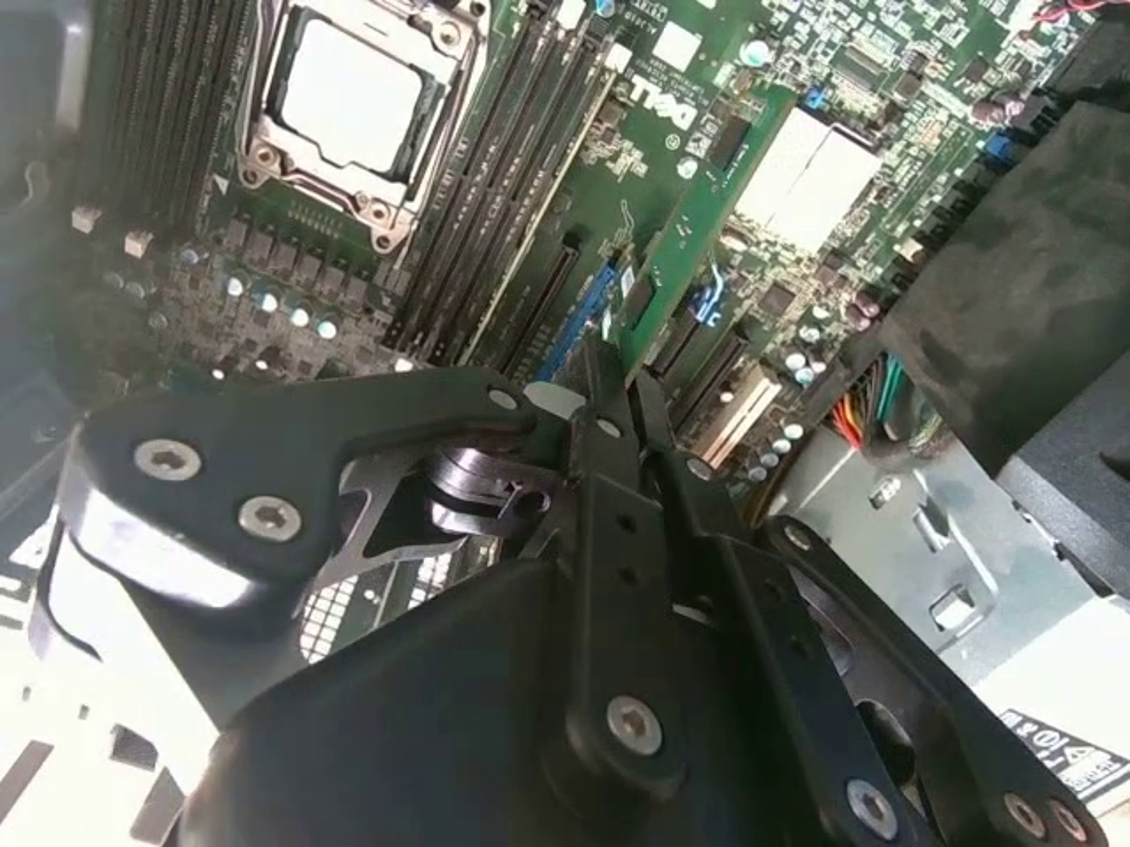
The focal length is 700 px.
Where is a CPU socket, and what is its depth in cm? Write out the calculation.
Pixel: (371, 80)
Edge pixels: (268, 68), (456, 135)
Apparent size = √((456 − 268)² + (135 − 68)²) = 200 px
Physical size ≈ 7.0 cm
Distance = focal length × physical size / apparent size = 700 × 7.0 / 200 = 24.5 cm
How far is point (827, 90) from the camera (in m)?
0.25
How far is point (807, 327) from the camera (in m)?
0.30
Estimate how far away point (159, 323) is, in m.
0.31
